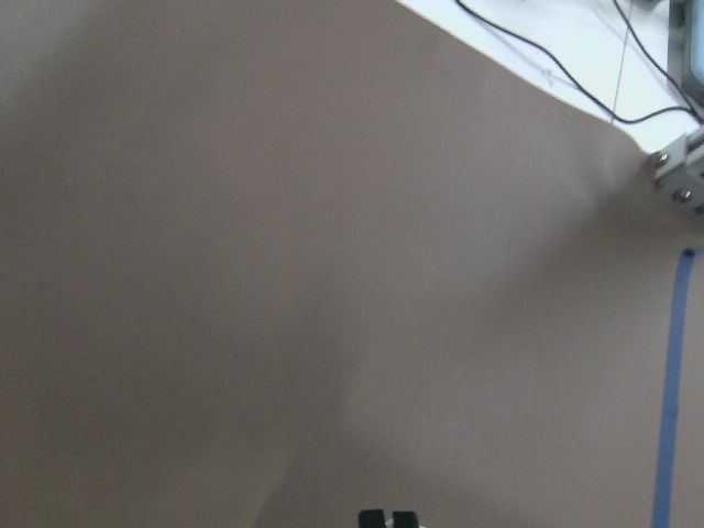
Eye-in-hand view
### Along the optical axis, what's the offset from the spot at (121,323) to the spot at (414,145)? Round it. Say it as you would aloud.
eight centimetres

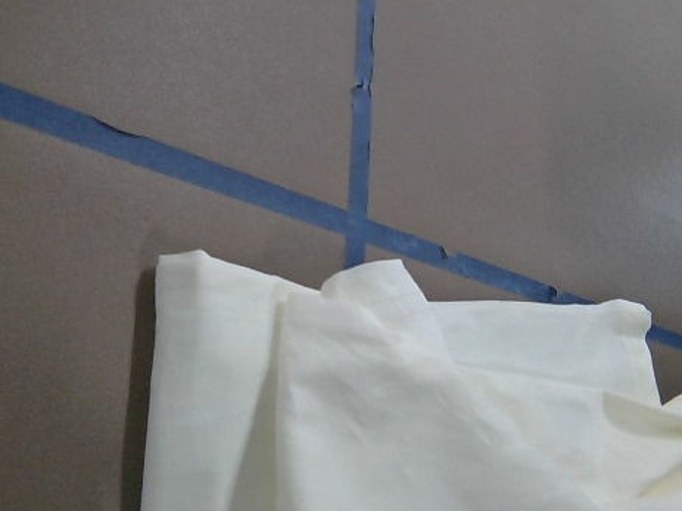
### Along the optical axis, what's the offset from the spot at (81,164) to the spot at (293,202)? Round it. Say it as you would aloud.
five centimetres

